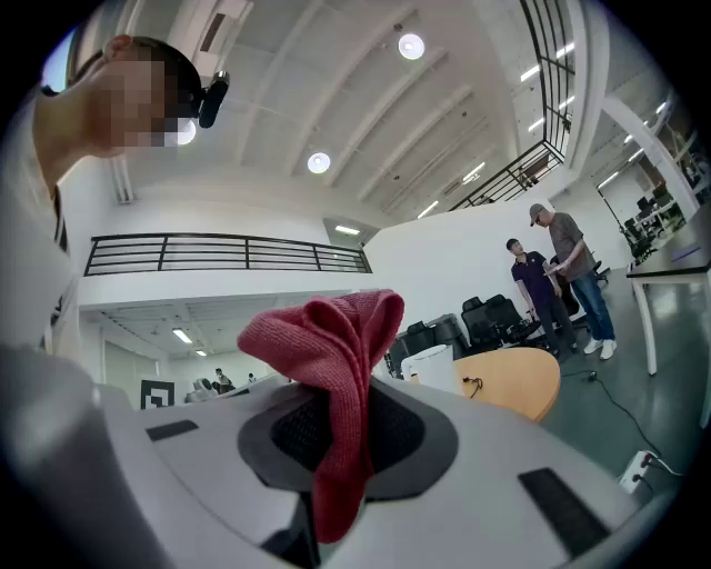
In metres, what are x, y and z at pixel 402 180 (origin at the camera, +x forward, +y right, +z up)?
(5.546, 1.957, 4.280)

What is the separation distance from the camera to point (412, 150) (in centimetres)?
440.1

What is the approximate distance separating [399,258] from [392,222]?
384.4 centimetres

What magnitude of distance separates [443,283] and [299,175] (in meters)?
5.08

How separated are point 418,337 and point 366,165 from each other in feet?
17.84

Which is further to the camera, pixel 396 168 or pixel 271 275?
pixel 396 168

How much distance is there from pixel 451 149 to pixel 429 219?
409.1 cm

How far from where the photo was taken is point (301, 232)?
4007mm

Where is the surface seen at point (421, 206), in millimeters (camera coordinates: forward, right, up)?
(6964, 3267, 4042)

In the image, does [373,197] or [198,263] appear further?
[373,197]

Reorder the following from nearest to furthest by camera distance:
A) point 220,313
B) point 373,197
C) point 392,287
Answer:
point 220,313
point 392,287
point 373,197

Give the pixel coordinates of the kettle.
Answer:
[431,369]

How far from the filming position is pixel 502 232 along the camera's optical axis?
7.303 feet

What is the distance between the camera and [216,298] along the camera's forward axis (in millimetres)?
2208

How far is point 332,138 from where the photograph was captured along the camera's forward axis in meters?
3.69

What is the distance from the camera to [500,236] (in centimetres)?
226.2

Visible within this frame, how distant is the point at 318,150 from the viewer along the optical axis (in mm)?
3922

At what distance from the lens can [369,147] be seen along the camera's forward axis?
4199 mm
